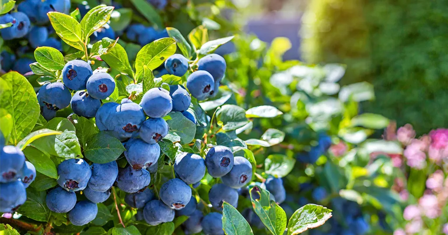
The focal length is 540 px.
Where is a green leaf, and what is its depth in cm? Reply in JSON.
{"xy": [36, 137], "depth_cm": 24.8}
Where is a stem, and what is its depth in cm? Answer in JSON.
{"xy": [117, 207], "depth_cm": 31.0}
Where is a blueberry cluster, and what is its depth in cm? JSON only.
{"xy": [80, 84], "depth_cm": 28.0}
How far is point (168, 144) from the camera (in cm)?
28.9
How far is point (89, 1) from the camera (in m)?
0.40
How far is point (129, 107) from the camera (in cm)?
26.8
